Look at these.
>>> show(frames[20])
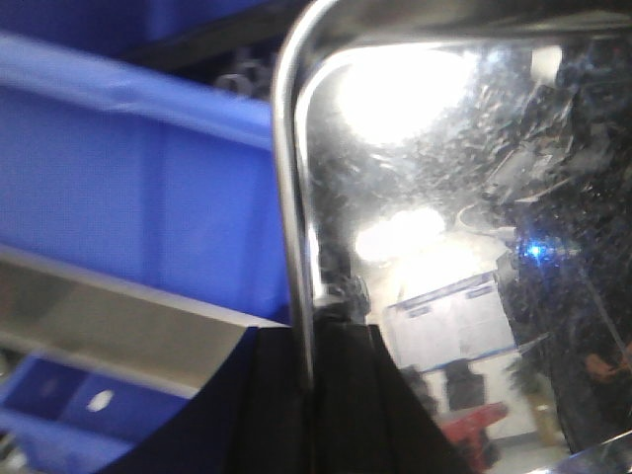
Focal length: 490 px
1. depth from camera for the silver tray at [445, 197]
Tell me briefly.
Approximately 5.9 inches.
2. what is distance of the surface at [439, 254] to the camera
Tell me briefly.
About 6.1 inches.
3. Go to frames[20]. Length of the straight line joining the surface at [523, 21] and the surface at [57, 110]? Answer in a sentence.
I get 10.6 inches.
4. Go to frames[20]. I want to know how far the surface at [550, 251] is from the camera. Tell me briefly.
Estimated at 6.3 inches.
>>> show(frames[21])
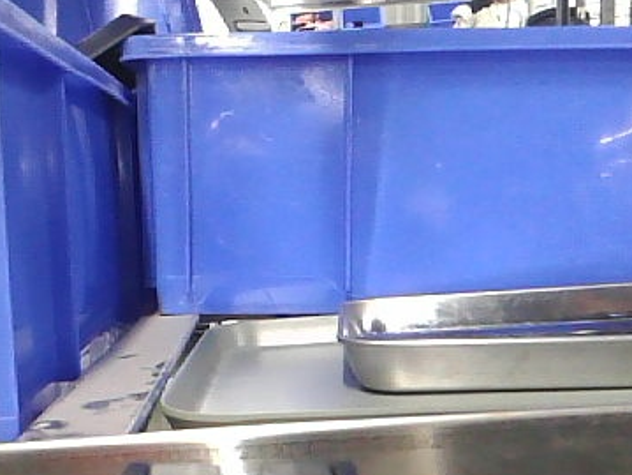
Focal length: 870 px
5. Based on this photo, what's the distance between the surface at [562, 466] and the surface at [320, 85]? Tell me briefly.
About 13.0 inches apart.
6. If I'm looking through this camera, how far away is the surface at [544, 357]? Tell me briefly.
Approximately 15.8 inches.
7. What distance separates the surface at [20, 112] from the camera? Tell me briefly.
Around 13.0 inches.
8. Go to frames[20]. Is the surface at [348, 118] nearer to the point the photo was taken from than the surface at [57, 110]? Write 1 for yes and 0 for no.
1
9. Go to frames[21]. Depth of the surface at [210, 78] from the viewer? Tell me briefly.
Somewhere near 21.3 inches.
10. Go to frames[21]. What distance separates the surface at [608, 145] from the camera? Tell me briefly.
Roughly 22.0 inches from the viewpoint.
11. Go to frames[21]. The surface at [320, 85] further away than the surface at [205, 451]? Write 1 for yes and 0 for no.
1
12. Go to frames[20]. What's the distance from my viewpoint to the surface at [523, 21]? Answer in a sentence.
The depth is 5.5 inches.
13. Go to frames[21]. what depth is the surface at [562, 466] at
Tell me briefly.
Estimated at 10.4 inches.
